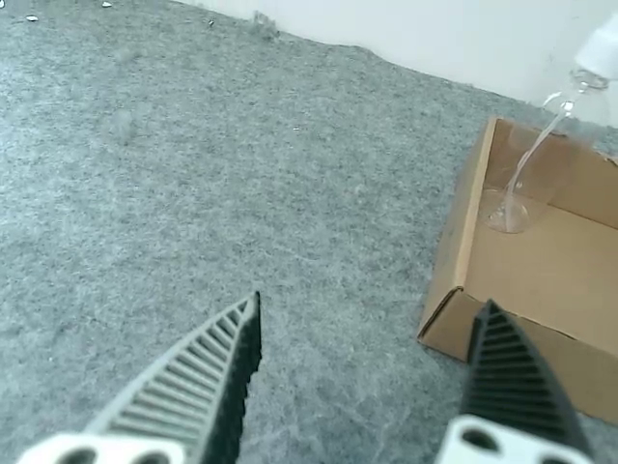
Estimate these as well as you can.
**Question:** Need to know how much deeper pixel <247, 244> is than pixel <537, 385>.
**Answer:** 213 mm.

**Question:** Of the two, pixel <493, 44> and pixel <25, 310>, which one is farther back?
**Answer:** Pixel <493, 44>.

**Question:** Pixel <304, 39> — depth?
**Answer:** 534 mm.

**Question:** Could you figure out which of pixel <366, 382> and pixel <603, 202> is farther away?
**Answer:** Pixel <603, 202>.

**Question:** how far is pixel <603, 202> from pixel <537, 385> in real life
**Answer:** 324 mm.

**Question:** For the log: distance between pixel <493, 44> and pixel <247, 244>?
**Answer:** 371 mm.

